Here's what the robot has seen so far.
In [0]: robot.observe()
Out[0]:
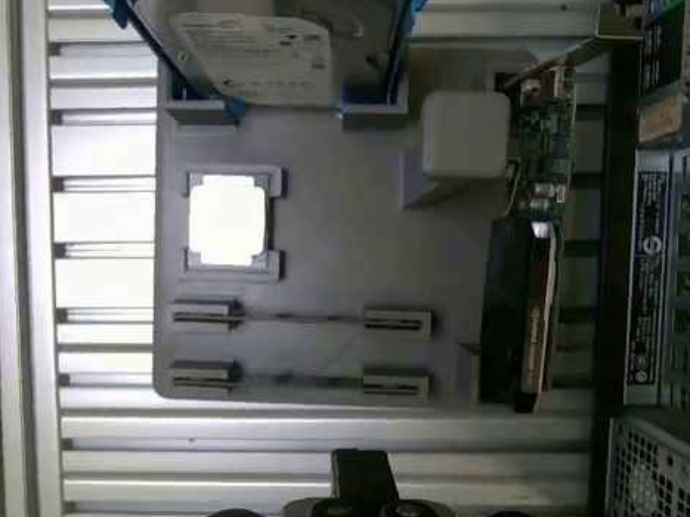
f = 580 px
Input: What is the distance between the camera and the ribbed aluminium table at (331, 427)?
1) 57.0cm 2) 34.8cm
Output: 2
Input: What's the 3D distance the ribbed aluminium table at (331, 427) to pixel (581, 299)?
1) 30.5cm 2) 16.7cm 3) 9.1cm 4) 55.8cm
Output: 2
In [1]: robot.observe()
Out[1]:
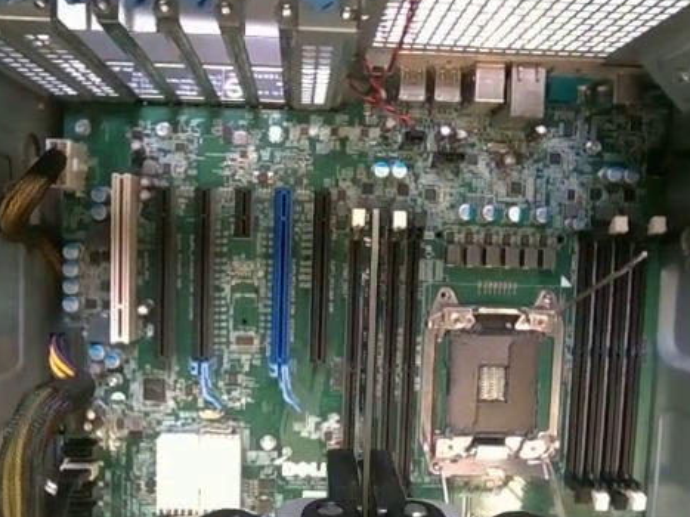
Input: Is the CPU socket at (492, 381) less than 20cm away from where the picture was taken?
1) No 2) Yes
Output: 1
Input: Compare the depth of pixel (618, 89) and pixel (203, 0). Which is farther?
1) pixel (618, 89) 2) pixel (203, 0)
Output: 1
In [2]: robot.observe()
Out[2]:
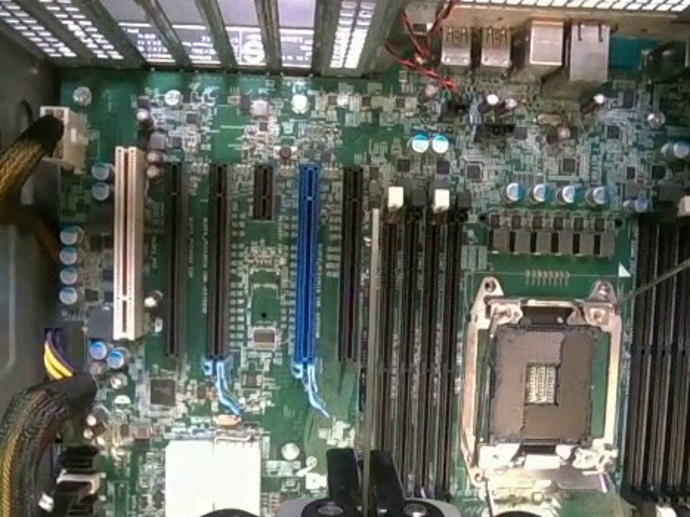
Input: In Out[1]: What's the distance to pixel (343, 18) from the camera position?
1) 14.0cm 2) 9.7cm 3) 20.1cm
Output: 3
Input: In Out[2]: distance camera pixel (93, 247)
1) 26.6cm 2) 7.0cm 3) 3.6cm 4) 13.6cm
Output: 1
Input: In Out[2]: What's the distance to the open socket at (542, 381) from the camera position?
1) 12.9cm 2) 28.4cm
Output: 2
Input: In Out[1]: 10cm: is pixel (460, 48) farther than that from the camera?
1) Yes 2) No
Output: 1
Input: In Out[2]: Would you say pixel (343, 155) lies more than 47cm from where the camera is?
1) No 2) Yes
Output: 1
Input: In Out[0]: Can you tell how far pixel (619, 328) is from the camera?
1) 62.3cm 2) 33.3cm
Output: 2
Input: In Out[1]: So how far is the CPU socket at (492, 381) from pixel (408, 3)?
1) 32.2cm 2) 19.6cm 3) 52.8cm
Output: 2
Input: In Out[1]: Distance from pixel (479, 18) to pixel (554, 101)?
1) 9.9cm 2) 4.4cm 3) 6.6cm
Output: 1
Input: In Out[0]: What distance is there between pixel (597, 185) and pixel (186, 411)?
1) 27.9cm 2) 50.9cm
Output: 1
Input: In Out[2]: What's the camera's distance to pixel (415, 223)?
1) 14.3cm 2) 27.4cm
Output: 2
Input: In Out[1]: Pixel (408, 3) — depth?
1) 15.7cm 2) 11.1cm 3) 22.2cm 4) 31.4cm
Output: 3
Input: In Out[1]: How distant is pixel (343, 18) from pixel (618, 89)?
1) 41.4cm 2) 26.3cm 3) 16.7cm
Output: 3
